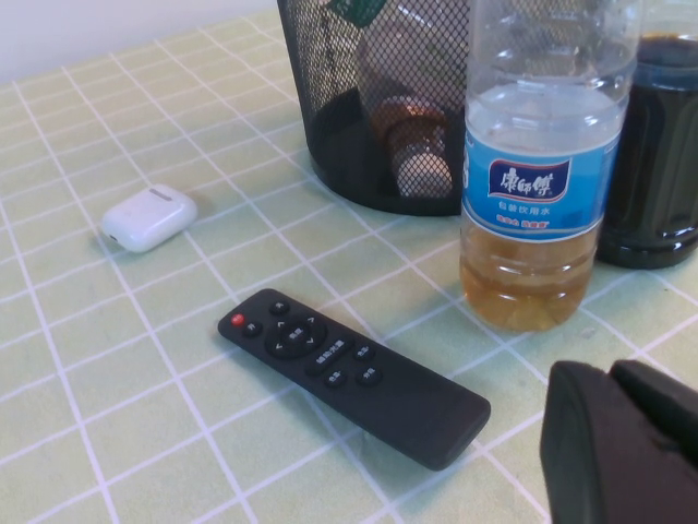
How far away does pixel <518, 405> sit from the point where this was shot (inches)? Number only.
11.8
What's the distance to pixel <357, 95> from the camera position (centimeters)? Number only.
38.8
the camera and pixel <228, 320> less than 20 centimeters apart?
no
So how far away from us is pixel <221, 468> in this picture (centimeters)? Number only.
29.1
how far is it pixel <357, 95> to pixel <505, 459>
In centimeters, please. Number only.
22.1
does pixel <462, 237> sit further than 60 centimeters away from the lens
no
